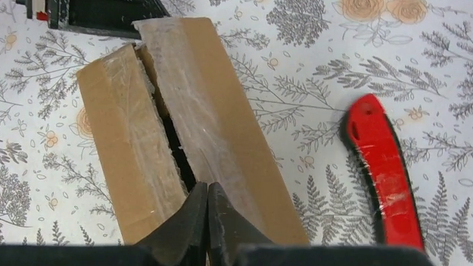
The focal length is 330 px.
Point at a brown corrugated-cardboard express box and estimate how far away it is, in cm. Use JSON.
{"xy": [172, 77], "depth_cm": 18.0}
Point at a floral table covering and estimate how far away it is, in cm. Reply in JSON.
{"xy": [403, 32], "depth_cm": 29.6}
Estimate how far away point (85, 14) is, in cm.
19.5
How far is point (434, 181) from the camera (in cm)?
26.7
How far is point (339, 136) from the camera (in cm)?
28.9
